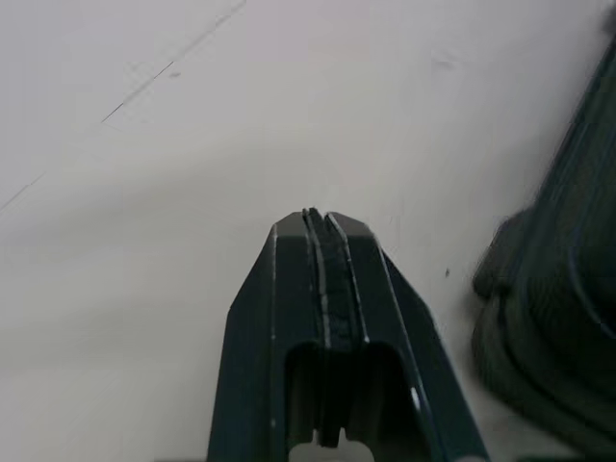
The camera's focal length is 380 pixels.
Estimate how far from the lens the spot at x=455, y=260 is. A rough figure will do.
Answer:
11 centimetres
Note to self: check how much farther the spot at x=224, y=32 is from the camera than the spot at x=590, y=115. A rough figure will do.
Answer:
9 centimetres
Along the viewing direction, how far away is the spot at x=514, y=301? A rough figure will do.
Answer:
8 centimetres
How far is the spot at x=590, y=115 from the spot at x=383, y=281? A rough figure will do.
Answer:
10 centimetres
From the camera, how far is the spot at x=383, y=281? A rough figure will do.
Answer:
6 centimetres
